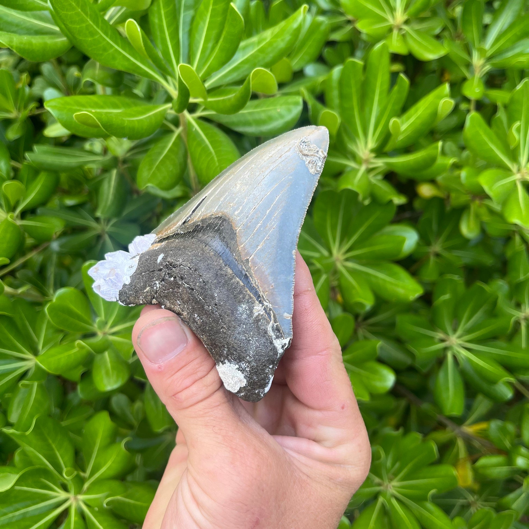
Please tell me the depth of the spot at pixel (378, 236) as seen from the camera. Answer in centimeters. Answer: I'd estimate 34.6 cm.
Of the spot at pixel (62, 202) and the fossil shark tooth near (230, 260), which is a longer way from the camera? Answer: The spot at pixel (62, 202), it's more distant.
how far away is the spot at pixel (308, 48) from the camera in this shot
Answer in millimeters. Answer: That's 339 mm.
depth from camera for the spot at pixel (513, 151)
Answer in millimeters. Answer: It's 323 mm away.
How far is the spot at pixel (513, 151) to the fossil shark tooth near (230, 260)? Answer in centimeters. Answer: It comes to 20.0 cm.
